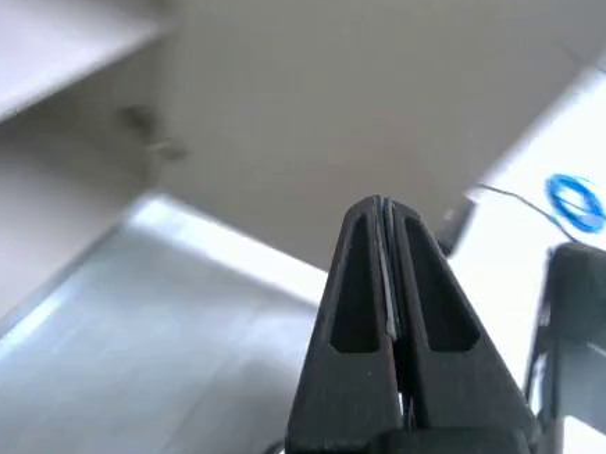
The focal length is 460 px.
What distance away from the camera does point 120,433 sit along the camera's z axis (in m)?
0.62

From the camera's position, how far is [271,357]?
75.8 cm

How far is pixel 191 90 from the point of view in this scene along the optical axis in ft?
1.81

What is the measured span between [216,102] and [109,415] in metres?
0.44

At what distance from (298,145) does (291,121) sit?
3.1 centimetres

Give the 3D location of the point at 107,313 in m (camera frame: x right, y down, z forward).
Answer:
(-0.283, 0.126, 0.694)

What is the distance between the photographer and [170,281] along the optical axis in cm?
76.0

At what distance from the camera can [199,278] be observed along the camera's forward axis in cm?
78.4

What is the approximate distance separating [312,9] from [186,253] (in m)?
0.49

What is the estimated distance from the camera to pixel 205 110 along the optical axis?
56.6 cm

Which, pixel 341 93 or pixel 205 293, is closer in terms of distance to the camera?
pixel 341 93

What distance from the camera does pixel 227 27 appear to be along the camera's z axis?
47.9 centimetres

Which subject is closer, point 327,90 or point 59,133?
point 327,90

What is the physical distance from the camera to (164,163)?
0.65m

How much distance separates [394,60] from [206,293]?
1.632 ft

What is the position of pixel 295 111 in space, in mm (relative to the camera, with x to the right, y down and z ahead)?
(-7, -130, 523)

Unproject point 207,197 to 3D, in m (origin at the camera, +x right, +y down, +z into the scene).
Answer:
(-0.134, -0.042, 0.673)

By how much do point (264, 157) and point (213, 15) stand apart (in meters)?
0.17

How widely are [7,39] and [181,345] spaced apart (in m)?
0.47

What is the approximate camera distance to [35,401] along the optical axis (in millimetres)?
603

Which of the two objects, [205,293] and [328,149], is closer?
[328,149]
